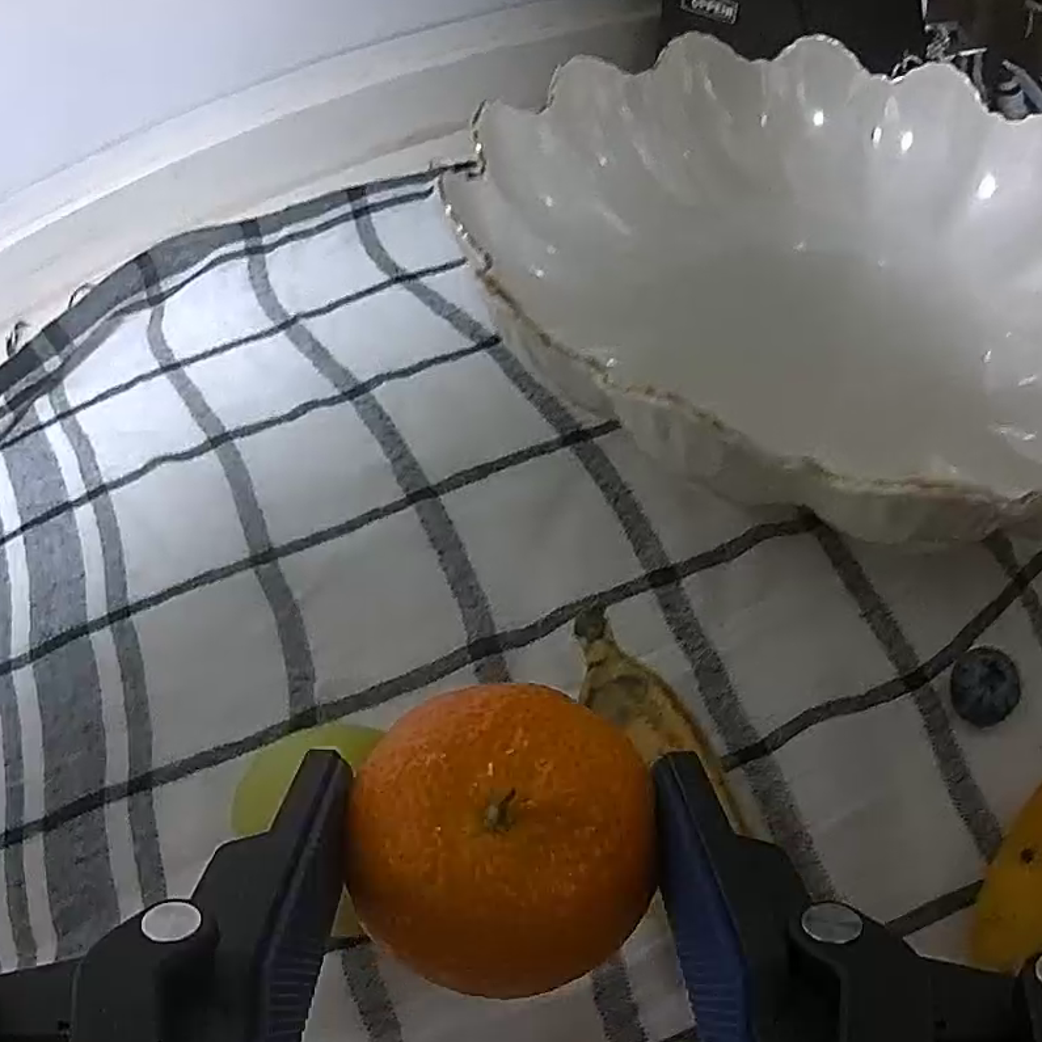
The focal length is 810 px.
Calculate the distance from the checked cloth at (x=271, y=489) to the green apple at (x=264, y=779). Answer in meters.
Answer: 0.13m
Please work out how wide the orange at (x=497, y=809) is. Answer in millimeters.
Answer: 40mm
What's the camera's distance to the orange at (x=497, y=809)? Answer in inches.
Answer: 4in
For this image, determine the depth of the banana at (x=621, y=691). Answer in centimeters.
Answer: 19cm
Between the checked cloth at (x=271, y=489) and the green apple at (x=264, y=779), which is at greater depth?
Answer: The checked cloth
